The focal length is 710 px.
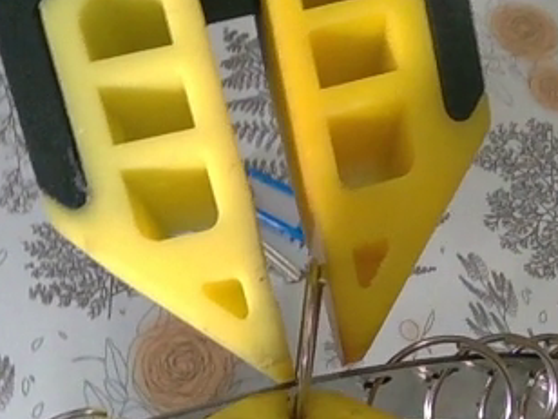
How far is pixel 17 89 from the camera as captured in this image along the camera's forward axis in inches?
3.49

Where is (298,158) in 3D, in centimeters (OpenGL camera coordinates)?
(0.3, 0.7, -9.2)

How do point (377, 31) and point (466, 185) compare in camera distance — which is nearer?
point (377, 31)

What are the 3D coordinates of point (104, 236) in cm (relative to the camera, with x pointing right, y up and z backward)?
(-2.2, -0.3, -9.0)

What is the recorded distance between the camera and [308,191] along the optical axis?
91 millimetres

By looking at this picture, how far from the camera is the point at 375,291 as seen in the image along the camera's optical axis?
0.093 m

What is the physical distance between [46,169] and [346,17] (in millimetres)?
43

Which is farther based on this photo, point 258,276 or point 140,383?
point 140,383

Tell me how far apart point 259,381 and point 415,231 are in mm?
193

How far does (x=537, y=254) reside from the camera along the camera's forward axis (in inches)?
12.23

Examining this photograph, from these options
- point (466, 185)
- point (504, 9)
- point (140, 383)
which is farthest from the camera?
point (504, 9)

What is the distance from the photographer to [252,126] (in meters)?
0.330

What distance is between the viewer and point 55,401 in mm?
262

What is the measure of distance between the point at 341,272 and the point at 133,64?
3.7cm

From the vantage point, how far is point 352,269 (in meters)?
0.092

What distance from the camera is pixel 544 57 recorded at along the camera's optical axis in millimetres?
369
